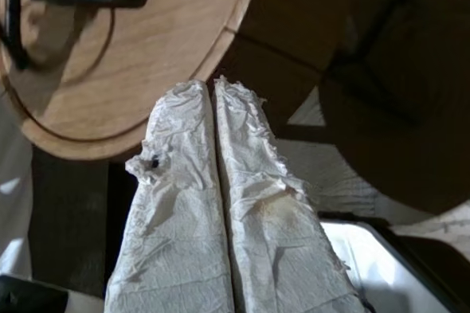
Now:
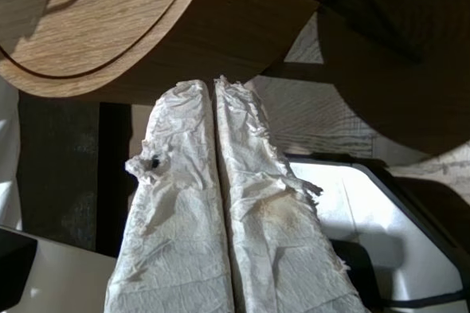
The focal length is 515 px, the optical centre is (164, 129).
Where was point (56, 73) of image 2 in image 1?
[81, 136]
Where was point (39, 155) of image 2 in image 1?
[50, 213]
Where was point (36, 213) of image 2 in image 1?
[46, 271]
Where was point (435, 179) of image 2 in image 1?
[437, 238]
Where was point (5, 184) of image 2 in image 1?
[17, 242]
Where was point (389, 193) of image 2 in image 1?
[391, 249]
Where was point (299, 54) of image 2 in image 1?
[301, 117]
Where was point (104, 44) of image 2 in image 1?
[128, 112]
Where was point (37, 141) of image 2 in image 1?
[49, 199]
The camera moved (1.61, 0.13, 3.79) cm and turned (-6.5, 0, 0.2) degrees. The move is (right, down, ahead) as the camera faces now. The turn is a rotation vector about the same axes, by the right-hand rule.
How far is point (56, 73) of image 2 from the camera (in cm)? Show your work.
Same point in image 1: (81, 136)
Lens distortion: small
Corrected for the turn = (81, 136) rotated by (6.5, 0, -0.2) degrees = (81, 78)
Disparity in x = 81 − 56 = 25 px
Pixels from centre = 81 − 164 = -83 px
Depth = (focal length × move right − pixels from centre × move ahead) ÷ disparity = (515 × 1.61 − (-83) × 3.79) ÷ 25 = (829.15 − (-314.57)) ÷ 25 = 1143.72 ÷ 25 = 45.7 cm
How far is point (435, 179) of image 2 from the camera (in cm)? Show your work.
Same point in image 1: (437, 238)
Lens distortion: small
Corrected for the turn = (437, 238) rotated by (6.5, 0, -0.2) degrees = (433, 177)
Disparity in x = 433 − 435 = -2 px, too small to triangulate
Depth ≈ 80.5 cm
